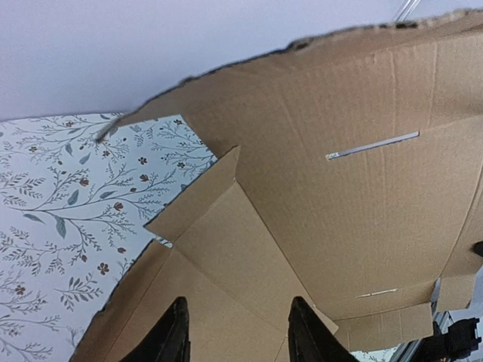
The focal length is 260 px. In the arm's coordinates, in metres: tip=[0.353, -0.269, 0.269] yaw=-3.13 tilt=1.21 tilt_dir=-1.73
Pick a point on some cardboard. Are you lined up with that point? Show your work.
Cardboard: at (270, 237)
Going straight down, the gripper lands at: (153, 344)
Offset right in the picture: about 0.059 m
Offset up in the picture: about 0.081 m
Picture right, in the arm's axes = (cos(yaw), sin(yaw)) = (cos(-3.13), sin(-3.13)) = (-1.000, -0.012)
Picture up, in the arm's axes = (-sin(yaw), cos(yaw)) = (0.012, -1.000)
Move = offset right * picture right + offset up * picture up = 0.059 * (-1.000, -0.012) + 0.081 * (0.012, -1.000) = (-0.058, -0.082) m
Target = tip + move = (0.353, -0.269) + (-0.058, -0.082) = (0.295, -0.351) m
Distance to move = sqrt((-0.058)^2 + (-0.082)^2) = 0.100 m
Lined up (within 0.02 m)? 0.100 >= 0.02, so no
